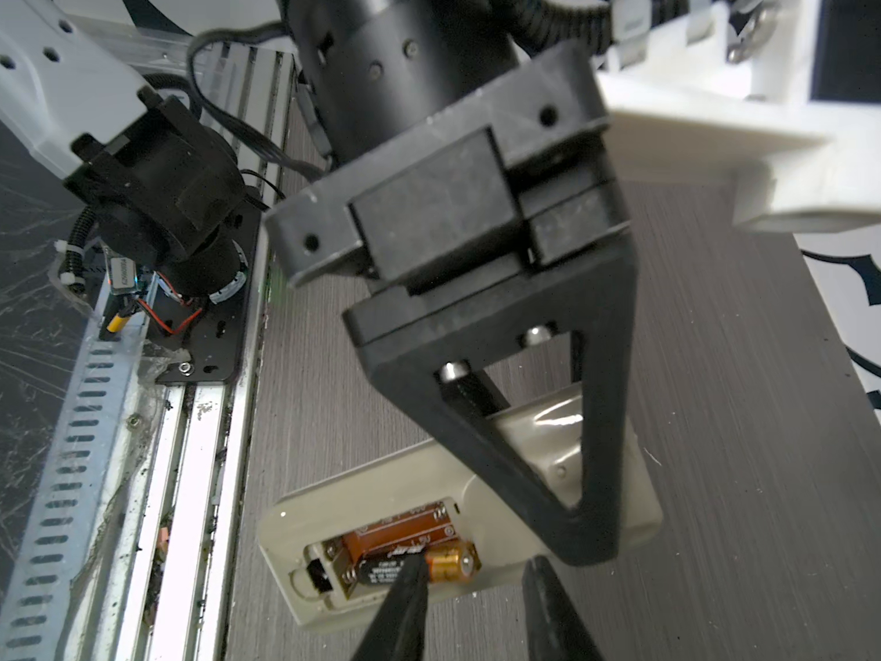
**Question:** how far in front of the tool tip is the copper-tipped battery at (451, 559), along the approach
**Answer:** Approx. 1.7 cm.

